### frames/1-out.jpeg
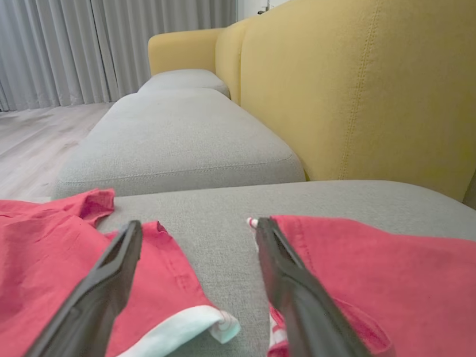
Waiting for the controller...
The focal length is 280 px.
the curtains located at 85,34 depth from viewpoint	309.3 centimeters
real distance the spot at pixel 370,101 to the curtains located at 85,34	353.0 centimeters
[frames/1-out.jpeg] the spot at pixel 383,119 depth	53.9 centimeters
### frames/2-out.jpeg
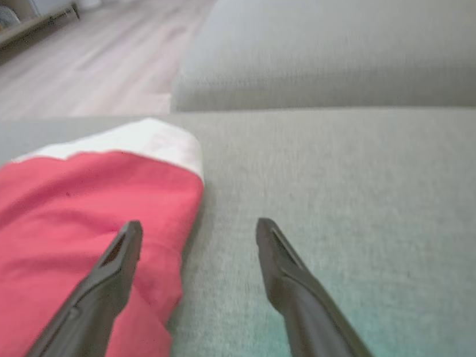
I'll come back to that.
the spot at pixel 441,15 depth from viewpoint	45.2 centimeters
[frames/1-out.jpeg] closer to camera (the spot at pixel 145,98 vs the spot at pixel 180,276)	the spot at pixel 180,276
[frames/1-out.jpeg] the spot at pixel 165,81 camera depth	200.1 centimeters
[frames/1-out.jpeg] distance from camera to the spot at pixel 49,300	18.8 centimeters
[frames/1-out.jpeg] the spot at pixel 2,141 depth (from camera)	198.7 centimeters
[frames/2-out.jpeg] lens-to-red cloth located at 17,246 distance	12.3 centimeters
